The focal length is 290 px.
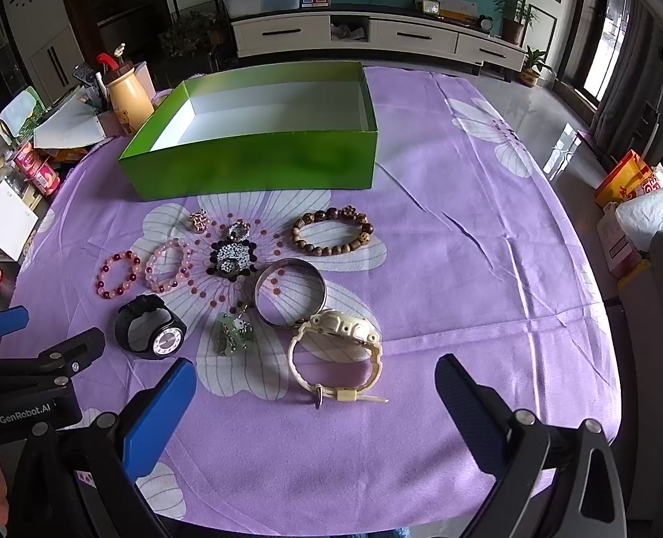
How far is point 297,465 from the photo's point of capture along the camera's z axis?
0.166 m

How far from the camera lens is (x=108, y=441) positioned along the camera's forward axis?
4.8 cm

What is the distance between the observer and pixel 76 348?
0.101 meters

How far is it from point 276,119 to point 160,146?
169mm

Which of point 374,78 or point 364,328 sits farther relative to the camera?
point 374,78

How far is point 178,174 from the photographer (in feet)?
0.859

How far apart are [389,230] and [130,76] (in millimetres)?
495

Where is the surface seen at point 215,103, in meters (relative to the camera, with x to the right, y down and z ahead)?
(-0.184, -0.270, 0.377)

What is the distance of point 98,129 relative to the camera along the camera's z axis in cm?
34.3

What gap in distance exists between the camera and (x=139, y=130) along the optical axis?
0.259 m

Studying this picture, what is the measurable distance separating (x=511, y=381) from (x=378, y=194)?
0.223 m

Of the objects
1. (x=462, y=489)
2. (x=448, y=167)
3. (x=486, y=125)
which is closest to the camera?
(x=462, y=489)

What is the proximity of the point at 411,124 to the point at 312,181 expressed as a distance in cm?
19.8

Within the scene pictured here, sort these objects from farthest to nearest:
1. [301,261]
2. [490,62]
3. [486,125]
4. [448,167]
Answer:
[490,62], [486,125], [448,167], [301,261]

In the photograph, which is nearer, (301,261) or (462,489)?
(462,489)

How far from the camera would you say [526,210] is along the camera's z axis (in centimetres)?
28.5

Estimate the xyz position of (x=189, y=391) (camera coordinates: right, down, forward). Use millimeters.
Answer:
(-56, 48, 95)

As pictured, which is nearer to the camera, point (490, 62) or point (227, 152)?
point (227, 152)

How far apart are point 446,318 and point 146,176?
1.108ft

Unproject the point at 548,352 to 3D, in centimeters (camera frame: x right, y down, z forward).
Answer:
(20.3, 7.5, 20.0)

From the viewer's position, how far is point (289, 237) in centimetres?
26.4

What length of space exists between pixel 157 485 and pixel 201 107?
0.507 metres

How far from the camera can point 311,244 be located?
0.250 m
